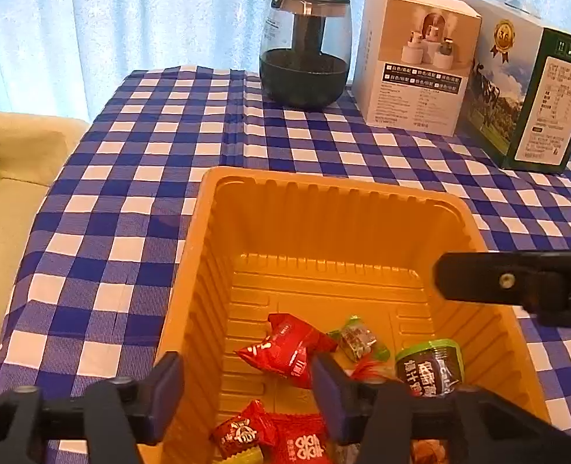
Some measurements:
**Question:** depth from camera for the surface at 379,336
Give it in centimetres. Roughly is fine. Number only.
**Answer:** 31

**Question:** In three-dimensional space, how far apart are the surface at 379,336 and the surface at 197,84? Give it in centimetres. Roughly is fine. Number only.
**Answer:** 48

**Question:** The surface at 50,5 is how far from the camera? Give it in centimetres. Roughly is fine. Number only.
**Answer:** 83

